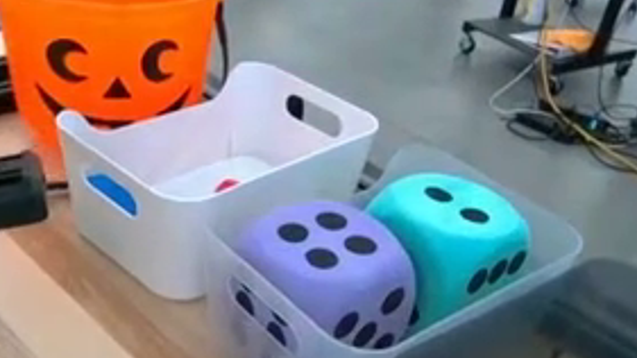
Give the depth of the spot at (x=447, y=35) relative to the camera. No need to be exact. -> 13 feet
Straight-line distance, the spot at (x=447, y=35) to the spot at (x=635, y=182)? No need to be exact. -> 5 feet
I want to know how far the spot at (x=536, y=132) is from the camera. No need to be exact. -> 10 feet
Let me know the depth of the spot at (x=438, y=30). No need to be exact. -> 13 feet
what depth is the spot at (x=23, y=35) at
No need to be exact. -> 2 feet
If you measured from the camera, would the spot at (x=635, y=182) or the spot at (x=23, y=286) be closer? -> The spot at (x=23, y=286)
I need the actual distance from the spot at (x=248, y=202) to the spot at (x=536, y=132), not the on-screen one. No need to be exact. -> 9 feet
